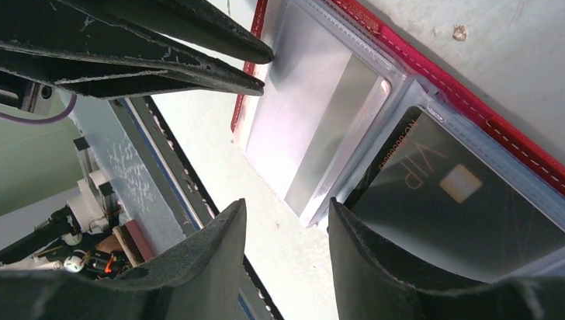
[request] nearer the camera? the surface at (392, 113) or the surface at (531, 179)
[reply] The surface at (531, 179).
[request] Distance of the surface at (553, 192) from the lens? Round it.
[reply] 9 cm.
[request] What's the distance to the surface at (507, 100) from the camera position? Round it.
[reply] 9 cm.
[request] The surface at (553, 192) from the surface at (244, 67), distance? Round it.
[reply] 13 cm.
